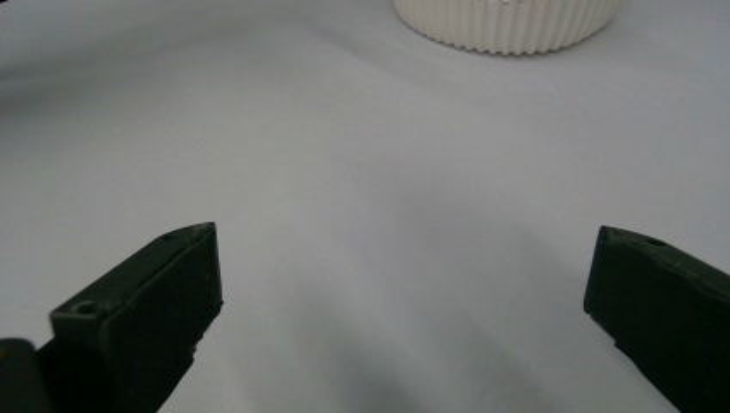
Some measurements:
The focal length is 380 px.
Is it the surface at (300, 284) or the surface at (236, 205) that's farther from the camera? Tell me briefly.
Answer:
The surface at (236, 205) is the more distant one.
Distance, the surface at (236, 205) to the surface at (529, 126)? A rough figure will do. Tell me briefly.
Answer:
About 148 millimetres.
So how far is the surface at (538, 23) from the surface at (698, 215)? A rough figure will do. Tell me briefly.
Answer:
The distance is about 123 millimetres.
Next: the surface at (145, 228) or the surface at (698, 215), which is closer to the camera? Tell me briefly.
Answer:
The surface at (698, 215), it seems.
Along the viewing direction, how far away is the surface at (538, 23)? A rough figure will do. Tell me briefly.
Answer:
201 millimetres.
